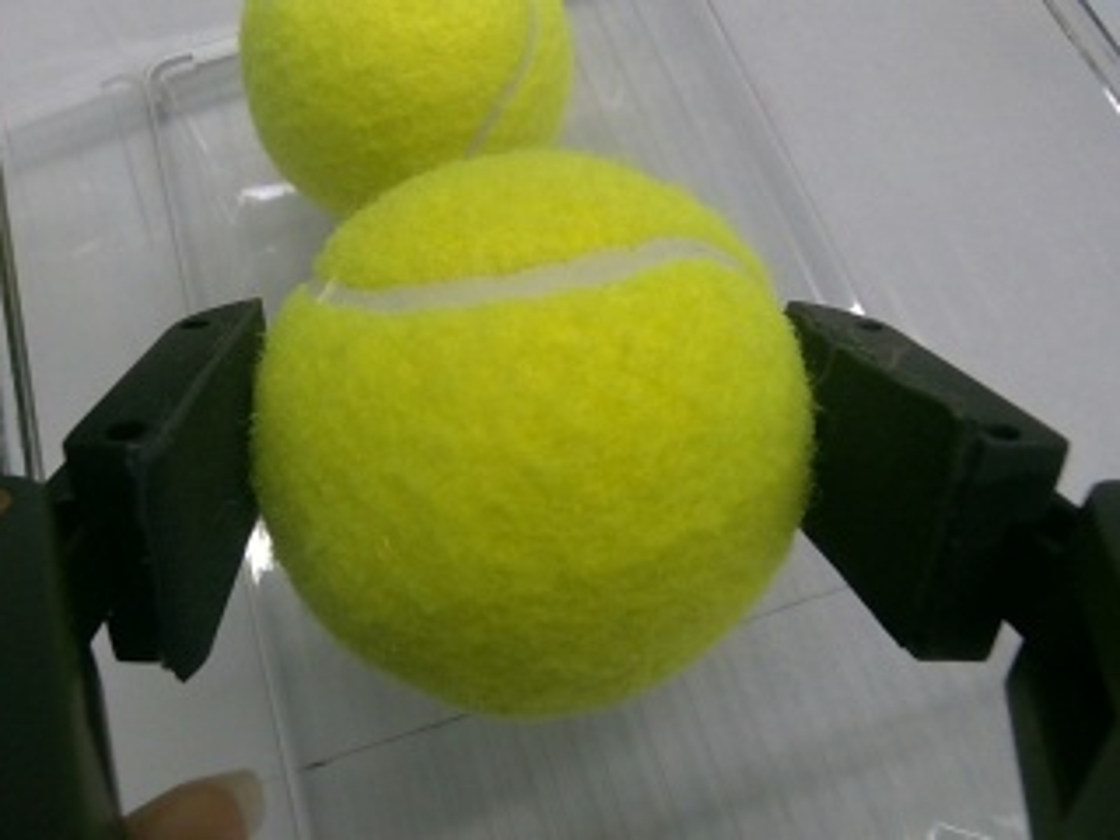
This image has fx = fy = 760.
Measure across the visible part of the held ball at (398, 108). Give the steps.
Physical size ≈ 6.0 cm
Edges: (250, 108), (565, 108)
Size in pixels = 565 - 250 = 315 px
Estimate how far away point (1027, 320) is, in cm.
17.3
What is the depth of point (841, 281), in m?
0.176
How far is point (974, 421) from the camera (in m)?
0.077
